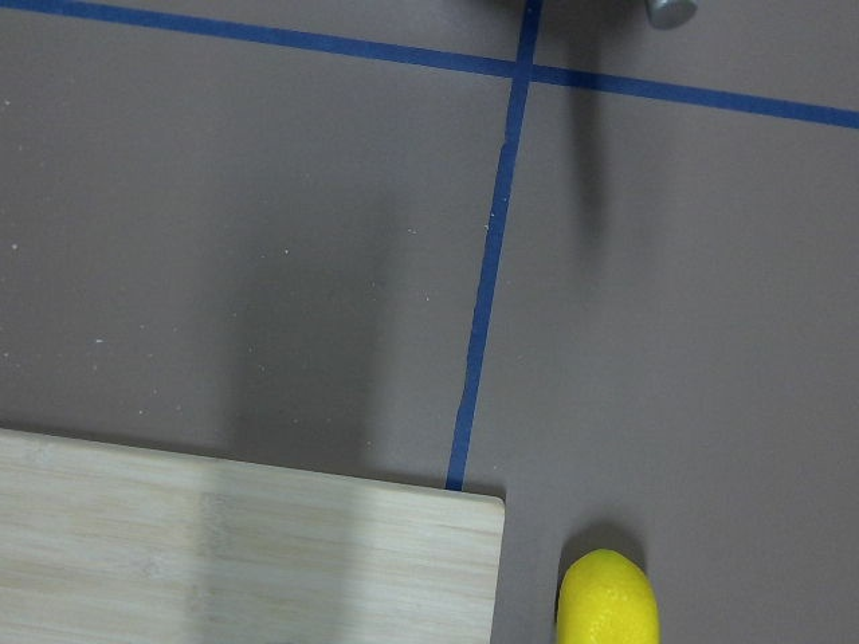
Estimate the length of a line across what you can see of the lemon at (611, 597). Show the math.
Real size ≈ 5.0 cm
Edge pixels: (560, 597), (654, 597)
Apparent size = 654 − 560 = 94 px
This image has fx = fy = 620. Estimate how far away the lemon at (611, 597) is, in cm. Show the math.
Distance from the camera = focal length × real size ÷ apparent size = 620 × 5.0 ÷ 94 = 33.0 cm
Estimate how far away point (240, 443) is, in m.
0.380
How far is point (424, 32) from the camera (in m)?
0.374
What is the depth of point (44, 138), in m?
0.386
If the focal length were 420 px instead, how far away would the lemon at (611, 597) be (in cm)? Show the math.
Distance from the camera = focal length × real size ÷ apparent size = 420 × 5.0 ÷ 94 = 22.3 cm
